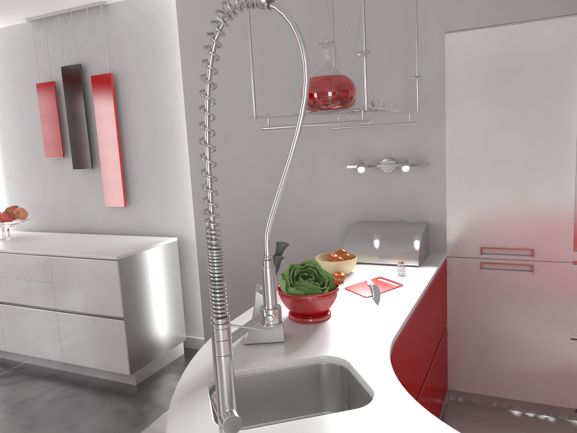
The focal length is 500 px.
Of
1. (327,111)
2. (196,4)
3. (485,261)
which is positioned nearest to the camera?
(327,111)

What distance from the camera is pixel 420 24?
259 centimetres

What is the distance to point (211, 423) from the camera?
1.19 m

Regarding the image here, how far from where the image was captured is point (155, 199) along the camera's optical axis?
378cm

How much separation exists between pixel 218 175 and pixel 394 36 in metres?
1.37

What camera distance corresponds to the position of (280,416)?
1.51 meters

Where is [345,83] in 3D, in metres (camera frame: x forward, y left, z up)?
(1.81, -0.20, 0.48)

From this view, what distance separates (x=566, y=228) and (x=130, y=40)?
3.09m

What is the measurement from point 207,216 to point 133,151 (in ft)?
3.03

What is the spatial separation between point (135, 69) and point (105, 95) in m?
0.31

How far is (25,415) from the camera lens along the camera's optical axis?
2.98 m

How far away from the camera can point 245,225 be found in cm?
323

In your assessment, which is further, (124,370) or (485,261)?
(124,370)

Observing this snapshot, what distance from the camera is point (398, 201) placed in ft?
9.13

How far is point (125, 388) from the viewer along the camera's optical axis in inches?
128

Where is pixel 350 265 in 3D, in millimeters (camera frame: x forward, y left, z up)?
(2358, -291, -233)

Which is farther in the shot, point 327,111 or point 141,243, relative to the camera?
point 141,243

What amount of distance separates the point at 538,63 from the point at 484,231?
86cm

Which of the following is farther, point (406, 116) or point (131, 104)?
point (131, 104)

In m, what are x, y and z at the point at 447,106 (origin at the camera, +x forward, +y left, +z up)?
(2.60, -0.82, 0.57)

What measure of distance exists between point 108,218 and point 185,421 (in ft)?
10.1

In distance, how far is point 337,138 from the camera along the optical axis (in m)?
2.88

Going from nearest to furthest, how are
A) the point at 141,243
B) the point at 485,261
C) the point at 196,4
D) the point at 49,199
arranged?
the point at 485,261 → the point at 196,4 → the point at 141,243 → the point at 49,199
